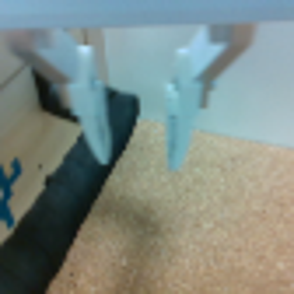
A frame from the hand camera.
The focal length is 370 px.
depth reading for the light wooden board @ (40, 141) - 302 mm
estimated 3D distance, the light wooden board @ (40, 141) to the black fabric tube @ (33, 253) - 135 mm
